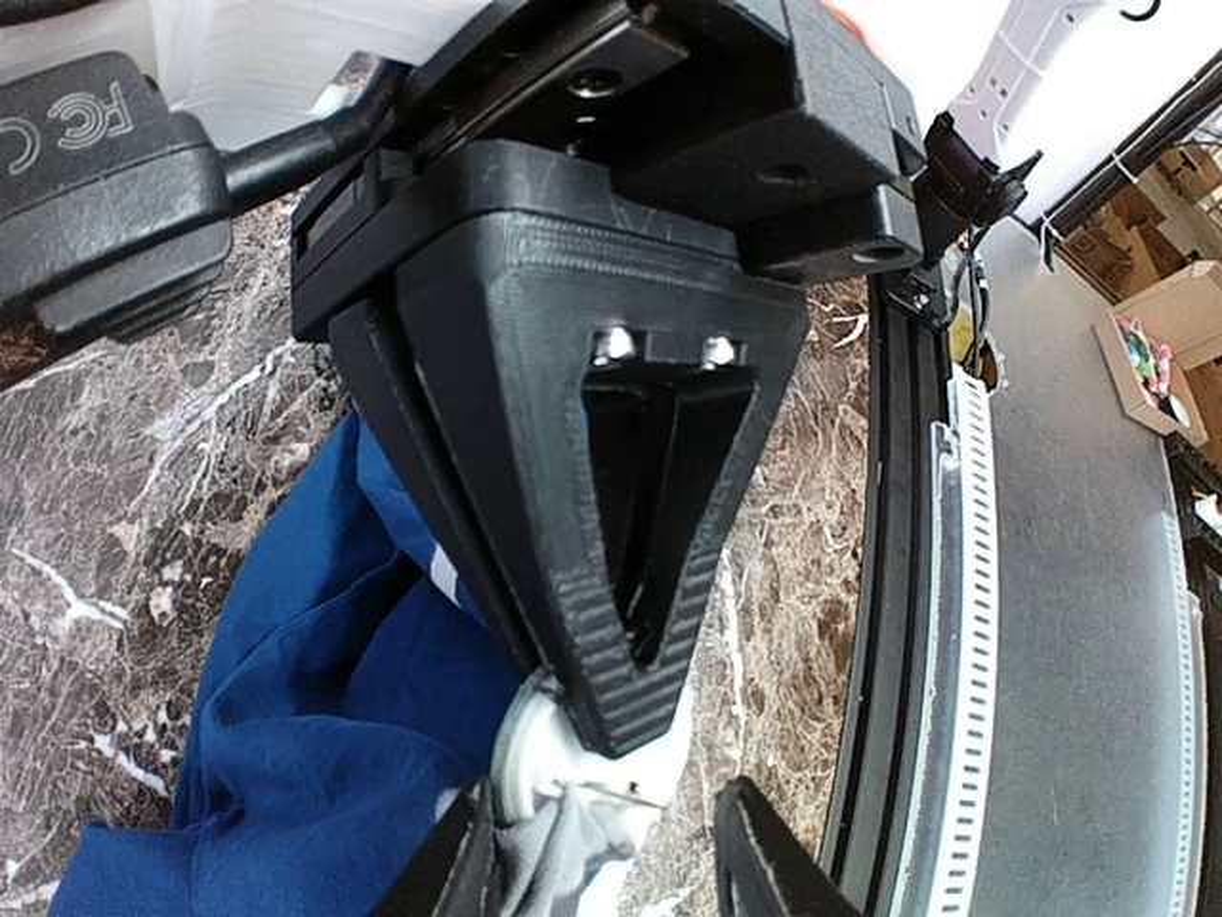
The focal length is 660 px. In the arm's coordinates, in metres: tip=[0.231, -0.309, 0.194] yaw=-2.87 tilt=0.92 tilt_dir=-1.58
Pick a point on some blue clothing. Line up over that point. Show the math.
Blue clothing: pixel (354, 698)
Where the gripper would land: (605, 807)
Offset right in the image ~ -0.044 m
Offset up in the image ~ 0.028 m
Image right, in the arm's axes = (cos(yaw), sin(yaw)) = (cos(-2.87), sin(-2.87)) = (-0.963, -0.268)
Image up, in the arm's axes = (-sin(yaw), cos(yaw)) = (0.268, -0.963)
Move = offset right * image right + offset up * image up = -0.044 * (-0.963, -0.268) + 0.028 * (0.268, -0.963) = (0.050, -0.015) m
Target = tip + move = (0.231, -0.309) + (0.050, -0.015) = (0.281, -0.324) m
Distance to move = sqrt(0.050**2 + (-0.015)**2) = 0.052 m
Lined up already (within 0.02 m)? 0.052 >= 0.02, so no
